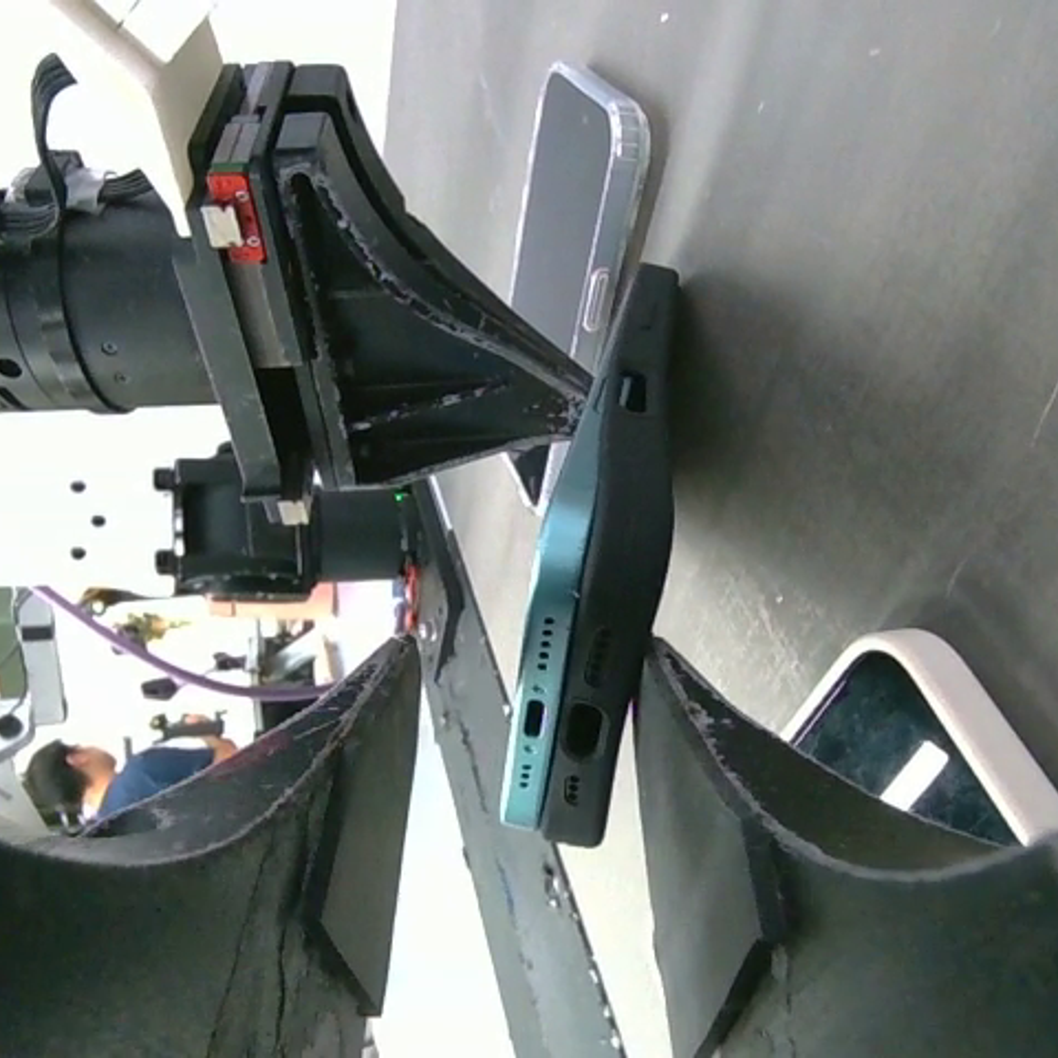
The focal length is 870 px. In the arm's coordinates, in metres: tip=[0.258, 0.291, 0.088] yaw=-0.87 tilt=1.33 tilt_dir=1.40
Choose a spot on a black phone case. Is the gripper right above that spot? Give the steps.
Black phone case: pixel (642, 375)
Where the gripper would land: (874, 634)
Error right in the picture ≈ -0.021 m
Error up in the picture ≈ 0.053 m
Picture right, in the arm's axes = (cos(yaw), sin(yaw)) = (cos(-0.87), sin(-0.87)) = (0.645, -0.764)
Picture up, in the arm's axes = (-sin(yaw), cos(yaw)) = (0.764, 0.645)
Move = error right × picture right + error up × picture up = -0.021 × (0.645, -0.764) + 0.053 × (0.764, 0.645) = (0.027, 0.050) m
Target = tip + move = (0.258, 0.291) + (0.027, 0.050) = (0.285, 0.341) m
Length of the move = √(0.027² + 0.050²) = 0.057 m
Lined up (within 0.02 m)? 0.057 ≥ 0.02, so no
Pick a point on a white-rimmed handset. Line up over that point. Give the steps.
White-rimmed handset: pixel (922, 763)
Where the gripper would land: (874, 634)
Error right in the picture ≈ 0.024 m
Error up in the picture ≈ -0.019 m
Picture right, in the arm's axes = (cos(yaw), sin(yaw)) = (cos(-0.87), sin(-0.87)) = (0.645, -0.764)
Picture up, in the arm's axes = (-sin(yaw), cos(yaw)) = (0.764, 0.645)
Move = error right × picture right + error up × picture up = 0.024 × (0.645, -0.764) + (-0.019) × (0.764, 0.645) = (0.001, -0.031) m
Target = tip + move = (0.258, 0.291) + (0.001, -0.031) = (0.259, 0.260) m
Length of the move = √(0.001² + (-0.031)²) = 0.031 m
Lined up to begin with (within 0.02 m)? 0.031 ≥ 0.02, so no
